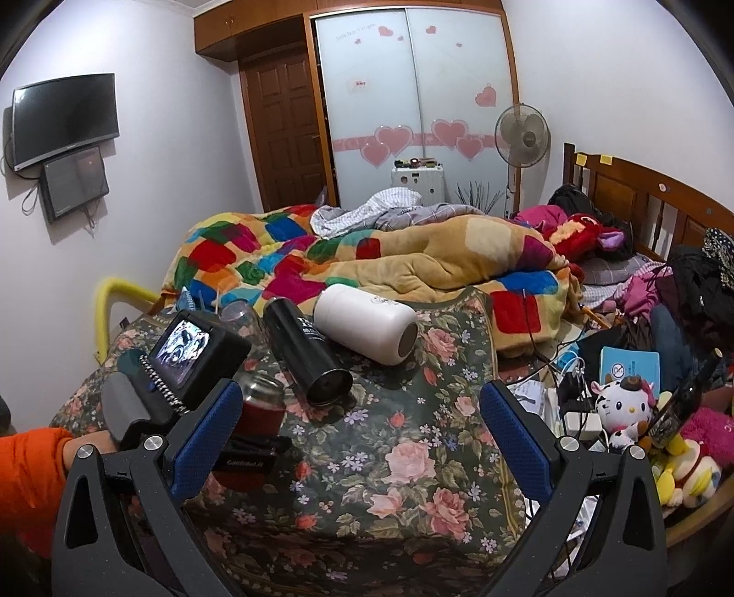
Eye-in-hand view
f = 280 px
What is the distance between the camera and the point at <430, 138>?
a) 1.15 m
b) 1.86 m
b
Let me know the depth of the point at <542, 198>.
a) 2.41 m
b) 1.63 m
b
Could you work out the distance between the point at <241, 532> and the point at <394, 461>?
a) 0.11 m
b) 0.21 m
b
